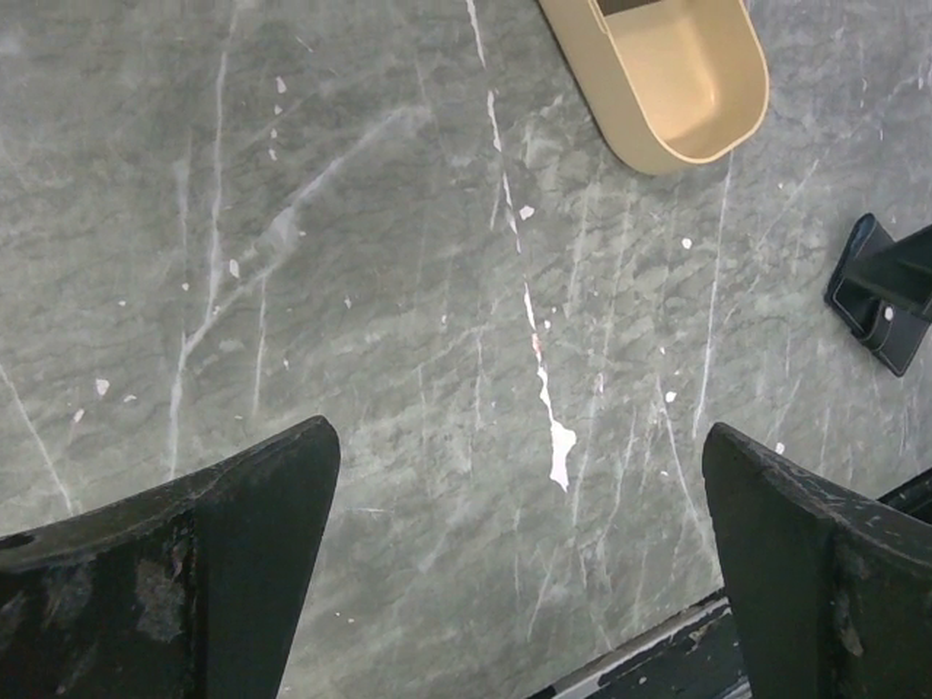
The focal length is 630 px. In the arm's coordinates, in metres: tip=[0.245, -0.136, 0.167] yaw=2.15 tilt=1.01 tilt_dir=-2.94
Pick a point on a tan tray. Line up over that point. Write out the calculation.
Tan tray: at (666, 58)
Going straight down, the gripper lands at: (350, 395)
Error right in the image: about 0.179 m
Error up in the image: about 0.200 m
Image right, in the arm's axes = (cos(yaw), sin(yaw)) = (cos(2.15), sin(2.15)) = (-0.547, 0.837)
Image up, in the arm's axes = (-sin(yaw), cos(yaw)) = (-0.837, -0.547)
Move = error right * image right + error up * image up = 0.179 * (-0.547, 0.837) + 0.200 * (-0.837, -0.547) = (-0.265, 0.040) m
Target = tip + move = (0.245, -0.136) + (-0.265, 0.040) = (-0.020, -0.096) m
Length of the move = sqrt((-0.265)^2 + 0.040^2) = 0.268 m
Already lined up (within 0.02 m)? 0.268 >= 0.02, so no
